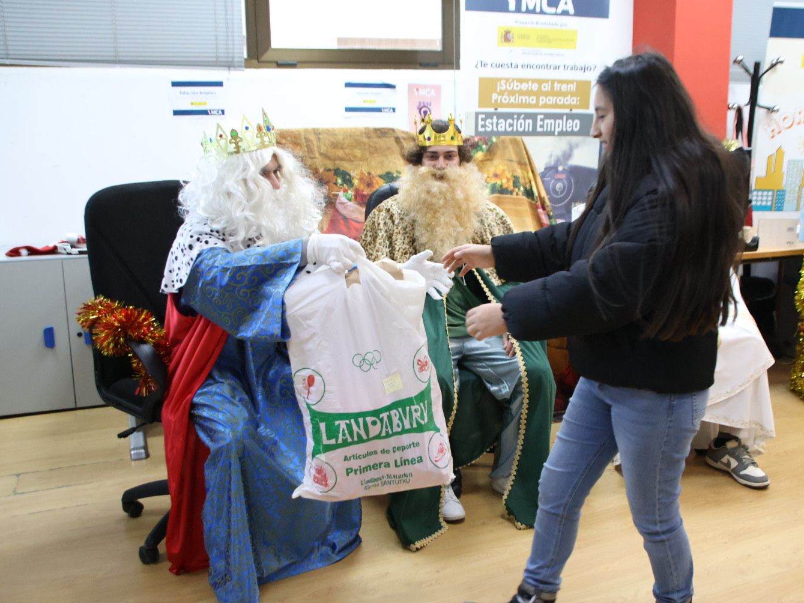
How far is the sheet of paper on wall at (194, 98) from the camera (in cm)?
353.9
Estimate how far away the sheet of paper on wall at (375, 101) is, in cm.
381.2
